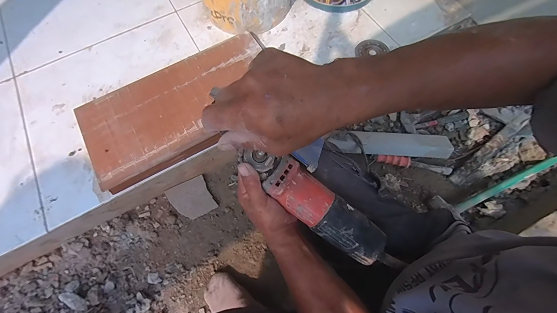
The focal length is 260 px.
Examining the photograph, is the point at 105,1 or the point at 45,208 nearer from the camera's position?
the point at 45,208

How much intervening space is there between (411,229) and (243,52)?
0.592 metres

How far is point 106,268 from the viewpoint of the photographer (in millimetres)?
675

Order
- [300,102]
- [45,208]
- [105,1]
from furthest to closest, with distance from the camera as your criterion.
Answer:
[105,1]
[45,208]
[300,102]

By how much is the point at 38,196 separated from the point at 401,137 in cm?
93.2

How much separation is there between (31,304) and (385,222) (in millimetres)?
830

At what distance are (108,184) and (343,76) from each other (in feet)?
1.922

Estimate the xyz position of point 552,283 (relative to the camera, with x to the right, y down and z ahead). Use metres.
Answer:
(0.186, 0.086, 0.178)

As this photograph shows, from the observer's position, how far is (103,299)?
2.074 feet

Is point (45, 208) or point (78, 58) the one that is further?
point (78, 58)

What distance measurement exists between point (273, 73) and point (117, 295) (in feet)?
2.343

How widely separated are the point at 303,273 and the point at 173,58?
71.4cm

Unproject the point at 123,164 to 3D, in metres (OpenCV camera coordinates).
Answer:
(-0.356, 0.018, 0.606)

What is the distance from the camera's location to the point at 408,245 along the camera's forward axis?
403mm

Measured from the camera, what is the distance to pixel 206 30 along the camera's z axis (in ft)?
2.687

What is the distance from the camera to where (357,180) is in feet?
1.448

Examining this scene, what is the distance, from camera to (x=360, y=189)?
1.424 ft

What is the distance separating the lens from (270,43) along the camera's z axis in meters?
0.786

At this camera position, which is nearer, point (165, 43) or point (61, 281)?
point (61, 281)

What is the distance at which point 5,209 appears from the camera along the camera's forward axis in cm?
61.4

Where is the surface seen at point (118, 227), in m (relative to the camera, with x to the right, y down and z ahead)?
(-0.422, 0.189, 0.696)

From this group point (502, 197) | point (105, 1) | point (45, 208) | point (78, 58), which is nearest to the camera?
point (45, 208)

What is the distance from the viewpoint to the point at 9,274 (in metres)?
0.658
